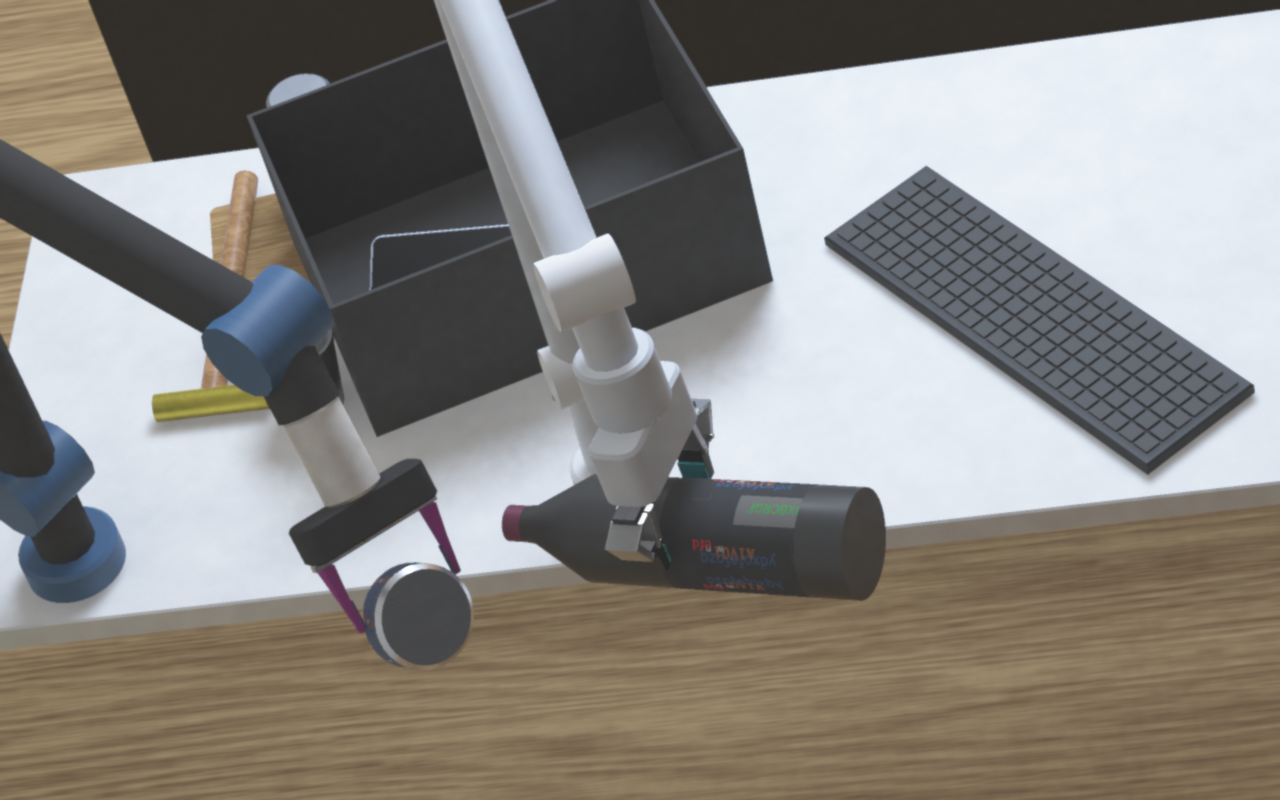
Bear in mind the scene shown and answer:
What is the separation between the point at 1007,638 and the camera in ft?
12.284

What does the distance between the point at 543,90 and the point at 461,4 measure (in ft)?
2.343

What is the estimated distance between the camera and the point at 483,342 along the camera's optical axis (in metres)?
3.037

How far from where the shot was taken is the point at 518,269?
117.85 inches

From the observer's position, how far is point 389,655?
8.588ft

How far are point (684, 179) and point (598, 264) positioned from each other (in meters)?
0.576

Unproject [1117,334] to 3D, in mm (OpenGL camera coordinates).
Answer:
(427, 59, -2957)

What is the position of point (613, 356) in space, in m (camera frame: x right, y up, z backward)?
(-0.020, 0.032, -2.471)

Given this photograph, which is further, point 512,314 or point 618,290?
point 512,314

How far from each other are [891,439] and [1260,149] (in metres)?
0.479

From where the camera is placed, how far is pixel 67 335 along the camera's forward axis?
3248mm

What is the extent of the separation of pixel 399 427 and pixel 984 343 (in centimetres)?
54.6

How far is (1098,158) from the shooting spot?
3143 mm

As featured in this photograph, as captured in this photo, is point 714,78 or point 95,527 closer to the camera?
point 95,527

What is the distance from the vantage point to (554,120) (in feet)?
10.775

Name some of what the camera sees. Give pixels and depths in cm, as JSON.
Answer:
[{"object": "hammer", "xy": [212, 381], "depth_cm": 312.6}, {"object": "keyboard", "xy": [1040, 319], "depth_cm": 298.8}]

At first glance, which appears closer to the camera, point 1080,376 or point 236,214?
point 1080,376

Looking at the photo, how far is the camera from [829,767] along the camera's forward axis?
144.36 inches
